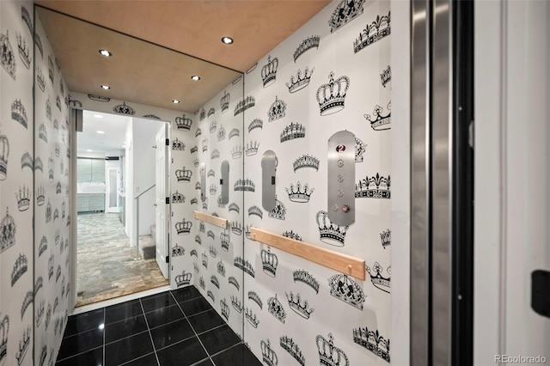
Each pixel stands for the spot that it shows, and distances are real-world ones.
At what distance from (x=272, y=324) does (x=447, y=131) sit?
155 cm

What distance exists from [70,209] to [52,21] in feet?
5.78

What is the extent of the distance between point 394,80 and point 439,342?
2.48 ft

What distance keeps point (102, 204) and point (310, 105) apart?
11372 millimetres

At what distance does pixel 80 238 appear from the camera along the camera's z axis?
17.0 ft

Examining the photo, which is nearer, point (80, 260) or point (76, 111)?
point (76, 111)

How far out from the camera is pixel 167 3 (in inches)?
44.9

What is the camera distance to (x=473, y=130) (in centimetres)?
56

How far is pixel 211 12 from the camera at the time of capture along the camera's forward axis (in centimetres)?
121

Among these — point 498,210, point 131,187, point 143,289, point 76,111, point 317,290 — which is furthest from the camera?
point 131,187

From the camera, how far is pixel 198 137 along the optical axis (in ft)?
9.48

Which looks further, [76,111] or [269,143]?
[76,111]

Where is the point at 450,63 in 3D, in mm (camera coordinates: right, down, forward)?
(458, -312, 577)

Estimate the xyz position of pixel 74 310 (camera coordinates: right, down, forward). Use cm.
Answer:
(-211, 134, 233)

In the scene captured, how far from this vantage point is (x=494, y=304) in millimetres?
528

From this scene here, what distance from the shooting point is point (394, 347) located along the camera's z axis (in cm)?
69

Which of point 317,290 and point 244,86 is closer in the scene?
point 317,290

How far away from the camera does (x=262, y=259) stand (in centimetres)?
165

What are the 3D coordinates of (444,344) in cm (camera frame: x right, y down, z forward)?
(45, 42, 58)

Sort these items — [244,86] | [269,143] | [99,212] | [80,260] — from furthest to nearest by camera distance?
[99,212], [80,260], [244,86], [269,143]

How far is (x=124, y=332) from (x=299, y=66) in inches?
105

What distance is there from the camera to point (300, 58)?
134cm

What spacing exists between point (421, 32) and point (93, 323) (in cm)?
323
